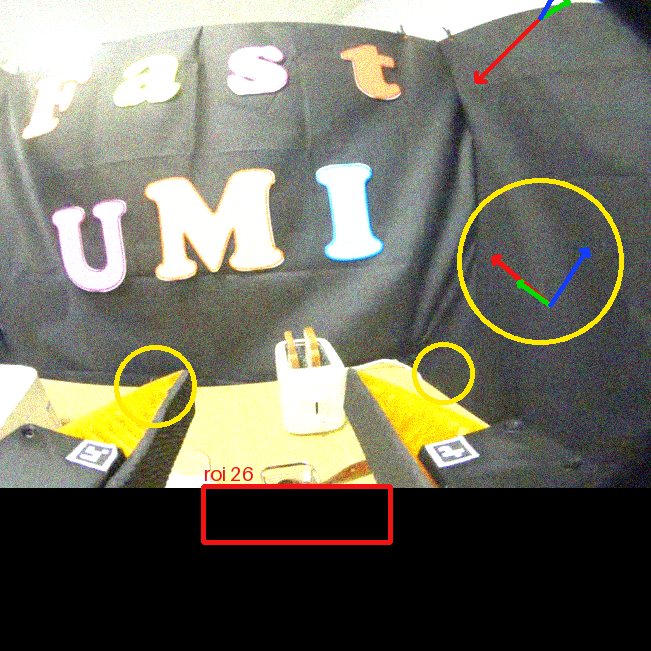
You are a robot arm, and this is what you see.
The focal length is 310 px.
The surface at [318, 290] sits 0.758 m from the camera.
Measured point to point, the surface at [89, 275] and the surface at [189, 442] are 0.539 m apart.
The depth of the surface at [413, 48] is 0.828 m.
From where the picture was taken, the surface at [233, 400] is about 0.612 m away.
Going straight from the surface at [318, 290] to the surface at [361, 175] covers 0.352 m.
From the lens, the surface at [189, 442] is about 0.431 m away.
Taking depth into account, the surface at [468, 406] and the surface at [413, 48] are 1.375 m apart.
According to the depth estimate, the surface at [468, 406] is 0.821 m from the camera.
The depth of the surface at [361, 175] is 0.777 m.
